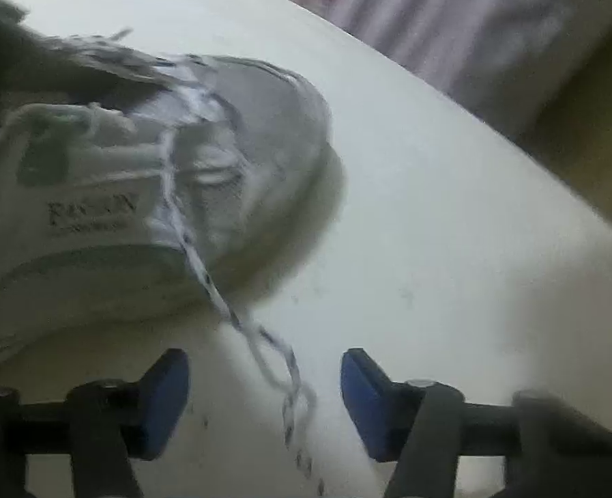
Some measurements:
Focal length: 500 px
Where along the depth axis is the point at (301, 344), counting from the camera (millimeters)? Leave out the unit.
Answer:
243
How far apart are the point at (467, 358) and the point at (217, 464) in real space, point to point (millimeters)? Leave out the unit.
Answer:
149
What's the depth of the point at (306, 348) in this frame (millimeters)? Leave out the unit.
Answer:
243
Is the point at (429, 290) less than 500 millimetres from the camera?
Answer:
Yes
